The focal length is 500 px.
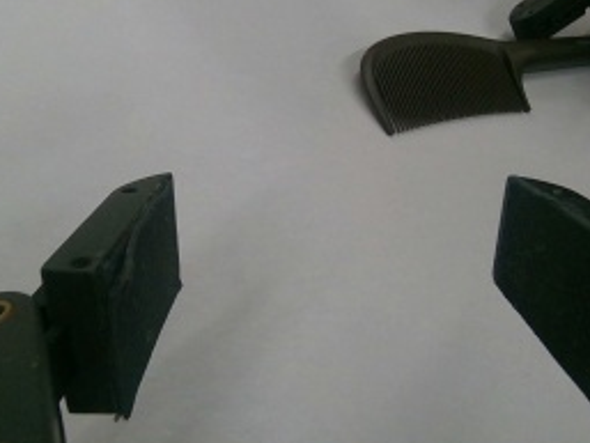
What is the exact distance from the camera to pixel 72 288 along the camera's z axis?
0.224 ft

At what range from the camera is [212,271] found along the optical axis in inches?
6.52

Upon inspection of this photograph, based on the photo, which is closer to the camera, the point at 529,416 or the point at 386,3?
the point at 529,416

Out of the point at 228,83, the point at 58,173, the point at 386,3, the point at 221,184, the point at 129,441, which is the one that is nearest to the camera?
the point at 129,441

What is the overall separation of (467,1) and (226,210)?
247mm

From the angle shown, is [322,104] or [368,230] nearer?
[368,230]

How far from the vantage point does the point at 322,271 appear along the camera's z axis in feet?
0.592

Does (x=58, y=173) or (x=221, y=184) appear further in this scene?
(x=221, y=184)

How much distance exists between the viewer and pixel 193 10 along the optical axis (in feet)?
0.756

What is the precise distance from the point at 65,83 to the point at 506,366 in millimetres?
195

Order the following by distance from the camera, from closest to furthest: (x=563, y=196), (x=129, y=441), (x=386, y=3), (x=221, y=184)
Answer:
1. (x=563, y=196)
2. (x=129, y=441)
3. (x=221, y=184)
4. (x=386, y=3)

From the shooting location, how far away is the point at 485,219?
22.3 cm

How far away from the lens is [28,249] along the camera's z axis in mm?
149

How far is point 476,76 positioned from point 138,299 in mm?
241

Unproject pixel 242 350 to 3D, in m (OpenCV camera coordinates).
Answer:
(-0.016, 0.040, 0.155)

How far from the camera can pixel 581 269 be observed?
83 millimetres

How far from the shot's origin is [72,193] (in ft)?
0.533

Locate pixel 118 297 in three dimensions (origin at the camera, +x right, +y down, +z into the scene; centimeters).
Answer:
(-2.6, 1.1, 7.4)

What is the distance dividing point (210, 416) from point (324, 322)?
0.160ft

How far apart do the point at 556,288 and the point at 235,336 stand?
0.097 meters

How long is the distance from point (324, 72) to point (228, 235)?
107mm

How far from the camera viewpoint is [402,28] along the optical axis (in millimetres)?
283

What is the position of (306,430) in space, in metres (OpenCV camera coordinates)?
(0.003, 0.062, 0.150)
